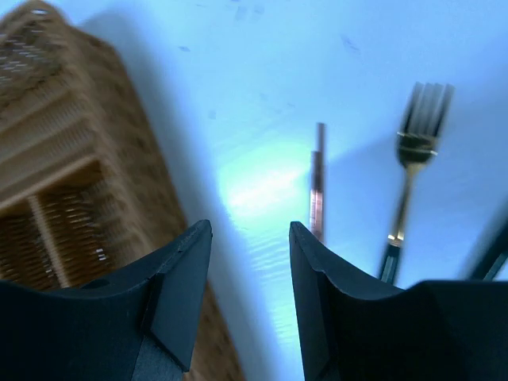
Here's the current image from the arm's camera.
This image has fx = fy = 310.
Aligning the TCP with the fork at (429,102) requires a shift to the right.
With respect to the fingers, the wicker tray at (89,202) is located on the left.
